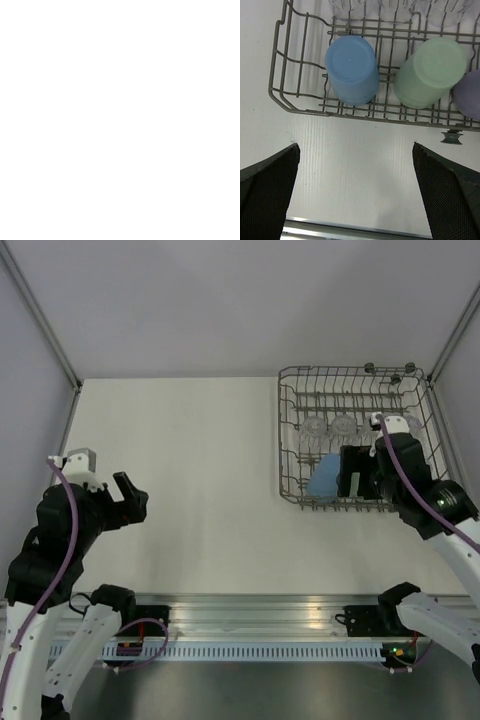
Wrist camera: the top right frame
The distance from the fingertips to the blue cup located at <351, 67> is 11.5 cm.
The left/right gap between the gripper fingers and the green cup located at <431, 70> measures 8.6 cm to the right.
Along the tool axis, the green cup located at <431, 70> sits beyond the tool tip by 10.6 cm.
